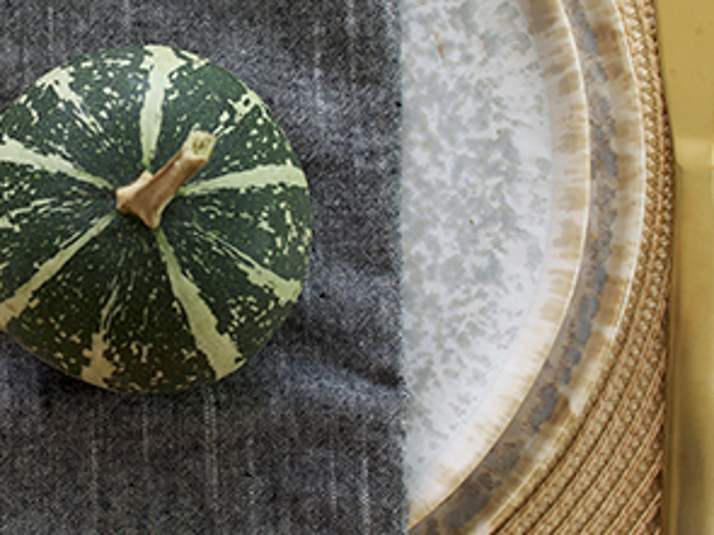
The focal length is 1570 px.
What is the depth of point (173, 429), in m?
0.414
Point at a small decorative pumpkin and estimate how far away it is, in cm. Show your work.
Pixel: (139, 221)
Endpoints: (8, 107), (272, 332)
Span in pixels = √((272 - 8)² + (332 - 107)²) = 347 px
Real span ≈ 8.1 cm
Depth = focal length · real span / span in pixels = 1570 · 8.1 / 347 = 36.6 cm
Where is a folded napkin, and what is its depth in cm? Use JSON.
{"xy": [131, 507], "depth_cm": 41.3}
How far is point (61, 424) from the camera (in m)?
0.414
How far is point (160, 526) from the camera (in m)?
0.413
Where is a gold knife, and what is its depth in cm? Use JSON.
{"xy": [691, 163], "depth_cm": 44.5}
